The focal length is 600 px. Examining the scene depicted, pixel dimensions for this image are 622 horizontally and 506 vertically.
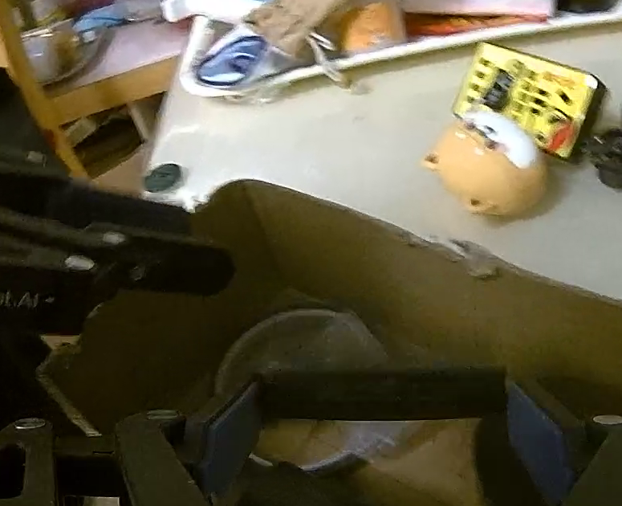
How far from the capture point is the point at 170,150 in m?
0.468

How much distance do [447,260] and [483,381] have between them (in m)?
0.094

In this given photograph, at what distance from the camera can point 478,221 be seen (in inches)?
13.08

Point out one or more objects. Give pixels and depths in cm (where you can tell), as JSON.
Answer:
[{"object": "box", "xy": [554, 313], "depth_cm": 20.4}, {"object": "round clear lid", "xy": [298, 340]}, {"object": "small black plug", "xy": [618, 155], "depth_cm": 31.3}, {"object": "flat black slab", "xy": [385, 385], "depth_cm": 13.8}]

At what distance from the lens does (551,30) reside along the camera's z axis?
0.469m

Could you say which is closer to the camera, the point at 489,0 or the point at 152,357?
the point at 152,357

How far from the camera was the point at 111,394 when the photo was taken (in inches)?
9.73

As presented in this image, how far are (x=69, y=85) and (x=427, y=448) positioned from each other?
81.4 centimetres

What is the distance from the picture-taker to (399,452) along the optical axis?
24.1cm

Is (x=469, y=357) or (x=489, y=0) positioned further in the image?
(x=489, y=0)

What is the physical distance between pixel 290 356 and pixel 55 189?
131 millimetres

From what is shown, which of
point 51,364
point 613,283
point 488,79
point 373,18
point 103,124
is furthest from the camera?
point 103,124

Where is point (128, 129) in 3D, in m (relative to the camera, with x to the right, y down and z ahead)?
(-0.304, -0.199, 0.945)

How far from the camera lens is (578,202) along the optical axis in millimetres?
323

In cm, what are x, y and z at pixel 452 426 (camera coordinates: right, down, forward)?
(5.8, 7.3, 24.2)

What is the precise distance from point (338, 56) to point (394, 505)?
0.350 metres

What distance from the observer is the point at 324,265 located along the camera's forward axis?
0.280m

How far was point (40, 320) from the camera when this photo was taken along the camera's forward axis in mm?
143
